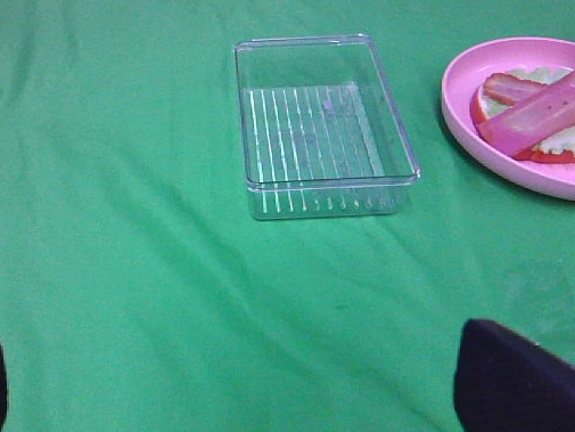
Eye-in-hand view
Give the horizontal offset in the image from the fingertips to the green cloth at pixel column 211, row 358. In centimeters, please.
Left: 1.0 cm
